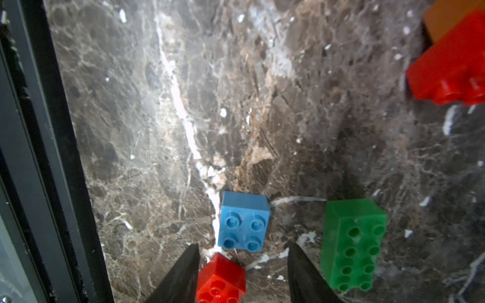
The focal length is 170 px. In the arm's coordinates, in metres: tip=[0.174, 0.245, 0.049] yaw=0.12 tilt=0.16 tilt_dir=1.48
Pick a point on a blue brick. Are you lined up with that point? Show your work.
Blue brick: pixel (245, 209)
Spot straight below the gripper: (240, 227)
Offset right in the picture ≈ 0.003 m
Offset up in the picture ≈ 0.012 m
Picture right, in the arm's axes = (cos(yaw), sin(yaw)) = (cos(0.12), sin(0.12)) = (0.993, 0.120)
Picture up, in the arm's axes = (-sin(yaw), cos(yaw)) = (-0.120, 0.993)
Move = offset right × picture right + offset up × picture up = 0.003 × (0.993, 0.120) + 0.012 × (-0.120, 0.993) = (0.002, 0.012) m
New position = tip + move = (0.174, 0.245) + (0.002, 0.012) = (0.176, 0.257) m
Distance to move = √(0.002² + 0.012²) = 0.012 m
Lined up (within 0.02 m)? 0.012 < 0.02, so yes
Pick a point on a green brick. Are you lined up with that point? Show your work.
Green brick: pixel (356, 220)
Spot straight below the gripper: (240, 227)
Offset right in the picture ≈ 0.076 m
Offset up in the picture ≈ 0.006 m
Picture right, in the arm's axes = (cos(yaw), sin(yaw)) = (cos(0.12), sin(0.12)) = (0.993, 0.120)
Picture up, in the arm's axes = (-sin(yaw), cos(yaw)) = (-0.120, 0.993)
Move = offset right × picture right + offset up × picture up = 0.076 × (0.993, 0.120) + 0.006 × (-0.120, 0.993) = (0.075, 0.015) m
New position = tip + move = (0.174, 0.245) + (0.075, 0.015) = (0.249, 0.260) m
Distance to move = √(0.075² + 0.015²) = 0.076 m
Lined up (within 0.02 m)? 0.076 ≥ 0.02, so no
